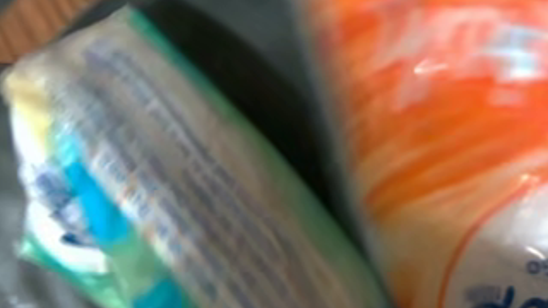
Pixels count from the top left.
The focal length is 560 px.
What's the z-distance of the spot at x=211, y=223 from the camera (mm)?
73mm
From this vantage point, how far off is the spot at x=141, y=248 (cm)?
7.1cm
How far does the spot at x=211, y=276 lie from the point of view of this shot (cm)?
6.9cm
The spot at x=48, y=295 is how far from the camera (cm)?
12.6cm
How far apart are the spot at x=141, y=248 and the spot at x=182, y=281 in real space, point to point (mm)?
7mm
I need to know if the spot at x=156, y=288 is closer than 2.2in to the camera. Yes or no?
no
